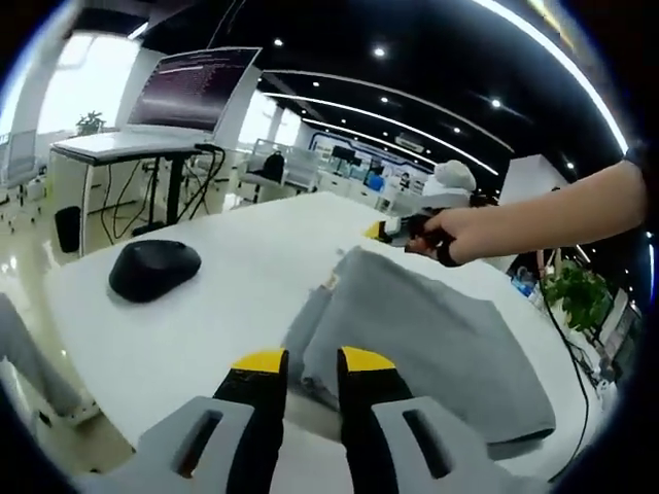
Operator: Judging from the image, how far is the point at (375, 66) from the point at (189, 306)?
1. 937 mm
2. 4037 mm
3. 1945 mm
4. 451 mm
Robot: 2.
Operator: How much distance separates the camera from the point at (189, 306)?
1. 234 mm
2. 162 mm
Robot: 2.
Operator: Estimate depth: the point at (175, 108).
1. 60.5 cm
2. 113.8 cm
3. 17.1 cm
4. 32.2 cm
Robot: 4.
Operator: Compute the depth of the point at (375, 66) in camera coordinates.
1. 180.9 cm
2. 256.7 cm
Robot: 2.
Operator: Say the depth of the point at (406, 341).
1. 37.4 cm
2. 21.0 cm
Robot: 2.
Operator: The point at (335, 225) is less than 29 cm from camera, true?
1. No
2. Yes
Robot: 1.
